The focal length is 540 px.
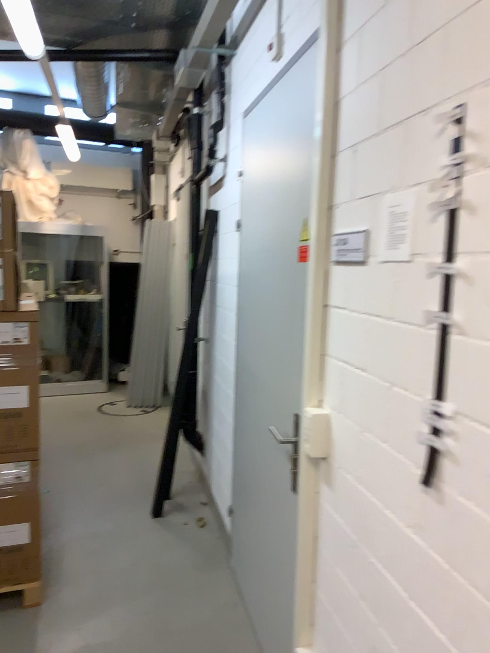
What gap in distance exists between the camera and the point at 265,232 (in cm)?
224

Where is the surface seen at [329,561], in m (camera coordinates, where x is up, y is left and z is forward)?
(-0.72, -0.25, 1.61)

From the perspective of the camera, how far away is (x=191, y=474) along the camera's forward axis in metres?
3.94

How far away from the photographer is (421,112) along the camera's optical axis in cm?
114

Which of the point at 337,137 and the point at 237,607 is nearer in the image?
the point at 337,137

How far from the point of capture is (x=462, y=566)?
1.00m

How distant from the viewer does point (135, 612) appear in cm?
247

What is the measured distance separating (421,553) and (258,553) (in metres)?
1.36

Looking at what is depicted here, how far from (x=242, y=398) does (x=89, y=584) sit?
119 cm

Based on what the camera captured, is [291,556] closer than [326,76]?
No

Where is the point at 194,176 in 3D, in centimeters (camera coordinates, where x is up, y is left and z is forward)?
(104, 36, 394)

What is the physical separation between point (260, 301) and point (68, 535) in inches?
73.6

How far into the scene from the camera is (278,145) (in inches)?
82.0

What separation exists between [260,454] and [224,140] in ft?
5.91

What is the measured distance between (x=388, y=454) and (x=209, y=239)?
2414 mm

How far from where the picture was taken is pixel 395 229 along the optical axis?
1242 millimetres

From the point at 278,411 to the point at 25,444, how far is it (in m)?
1.17

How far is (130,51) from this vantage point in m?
3.59

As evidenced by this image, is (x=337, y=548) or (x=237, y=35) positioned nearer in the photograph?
(x=337, y=548)

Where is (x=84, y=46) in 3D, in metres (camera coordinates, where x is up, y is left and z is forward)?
(1.74, 1.02, 3.45)

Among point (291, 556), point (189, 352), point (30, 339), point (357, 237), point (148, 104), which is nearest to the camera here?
point (357, 237)

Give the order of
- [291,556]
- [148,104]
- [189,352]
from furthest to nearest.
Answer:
[148,104] → [189,352] → [291,556]

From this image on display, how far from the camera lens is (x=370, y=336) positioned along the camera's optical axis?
1.37 metres
